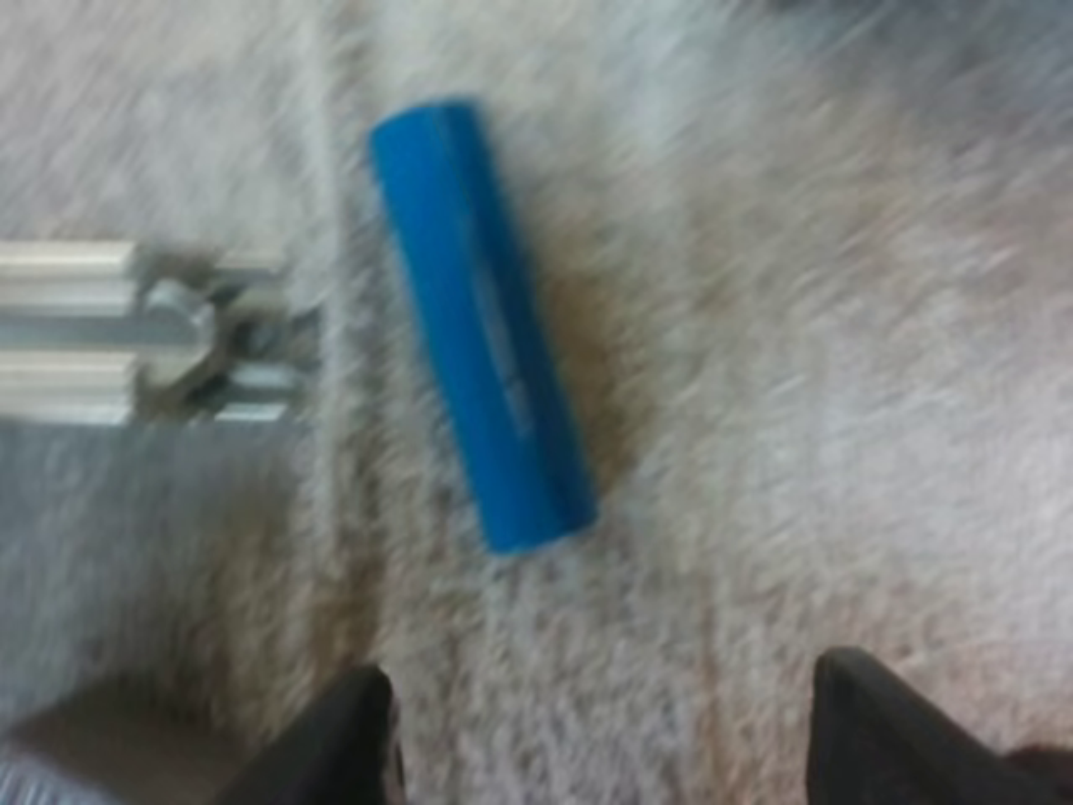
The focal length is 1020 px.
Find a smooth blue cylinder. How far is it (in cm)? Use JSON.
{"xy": [453, 225], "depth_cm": 14.7}
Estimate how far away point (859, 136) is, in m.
0.150
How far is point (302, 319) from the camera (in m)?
0.163
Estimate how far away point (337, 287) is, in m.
0.163
